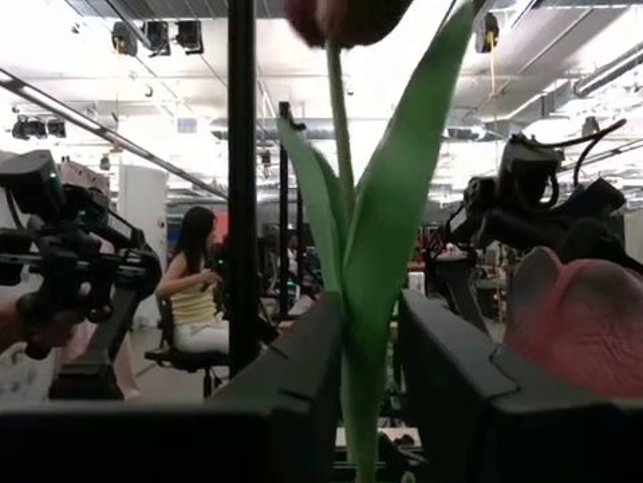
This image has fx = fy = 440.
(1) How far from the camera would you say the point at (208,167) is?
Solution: 4.95 m.
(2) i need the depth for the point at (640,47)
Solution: 3.37 m.
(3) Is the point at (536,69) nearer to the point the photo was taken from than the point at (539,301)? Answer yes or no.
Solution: No.
